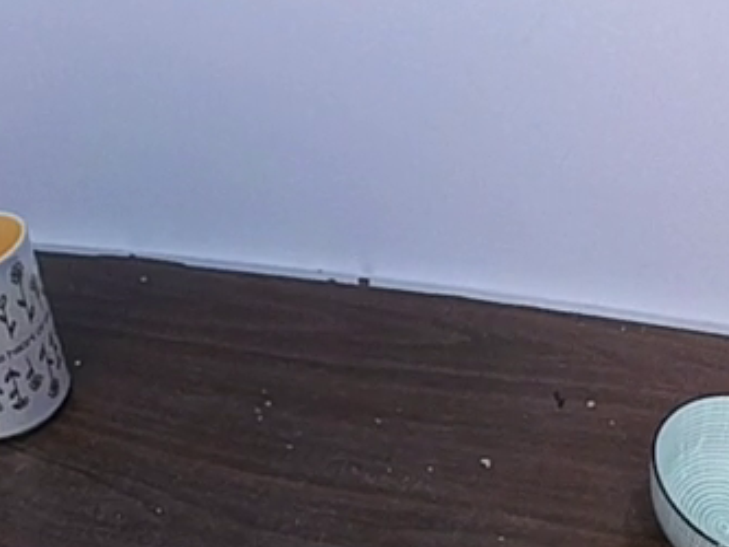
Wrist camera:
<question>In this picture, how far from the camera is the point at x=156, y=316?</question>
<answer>approx. 53.1 cm</answer>
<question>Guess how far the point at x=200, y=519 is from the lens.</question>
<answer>approx. 36.9 cm</answer>
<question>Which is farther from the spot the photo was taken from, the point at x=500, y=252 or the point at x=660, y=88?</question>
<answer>the point at x=500, y=252</answer>
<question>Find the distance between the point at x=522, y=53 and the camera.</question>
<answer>approx. 47.6 cm</answer>
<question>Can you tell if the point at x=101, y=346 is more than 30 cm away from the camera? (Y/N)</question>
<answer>Y</answer>
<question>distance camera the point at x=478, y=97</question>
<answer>approx. 49.9 cm</answer>
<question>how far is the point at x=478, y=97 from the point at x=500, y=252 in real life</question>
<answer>approx. 12.0 cm</answer>
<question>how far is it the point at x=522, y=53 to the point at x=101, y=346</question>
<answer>approx. 35.1 cm</answer>
